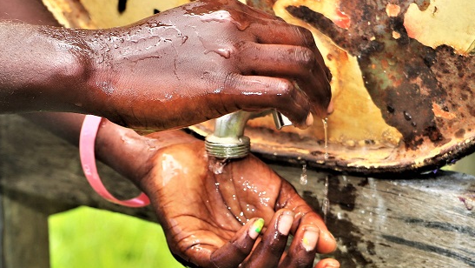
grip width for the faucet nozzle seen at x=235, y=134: 2.5 cm
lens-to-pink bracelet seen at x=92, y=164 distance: 70.3 cm
